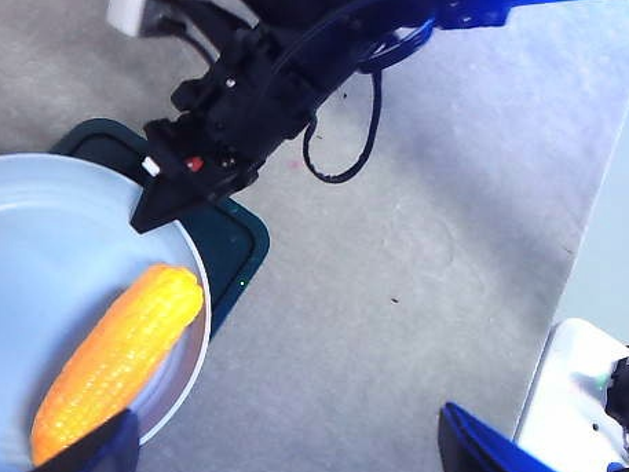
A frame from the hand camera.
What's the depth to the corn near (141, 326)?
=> 37.4 centimetres
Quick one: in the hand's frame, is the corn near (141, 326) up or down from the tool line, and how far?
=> 9.0 centimetres down
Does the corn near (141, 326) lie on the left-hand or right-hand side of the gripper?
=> Left
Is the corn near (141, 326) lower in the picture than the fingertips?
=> No
